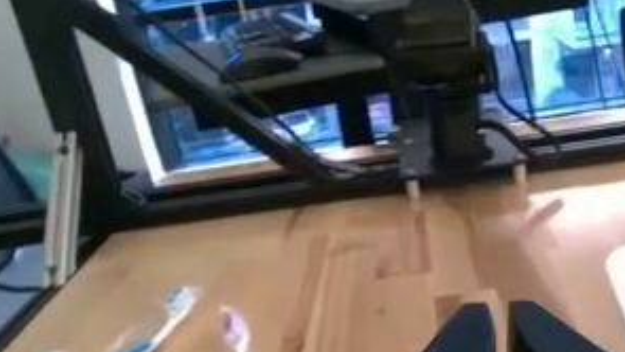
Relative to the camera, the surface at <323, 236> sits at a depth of 24.2 inches.
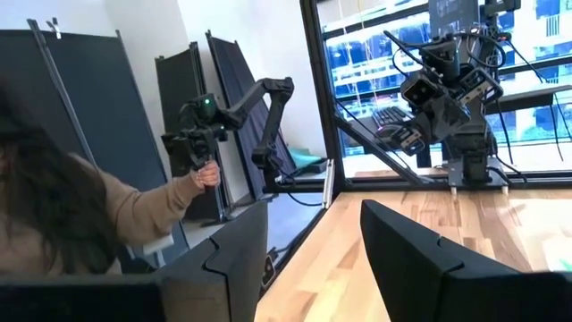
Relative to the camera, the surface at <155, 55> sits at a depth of 106.4 inches.
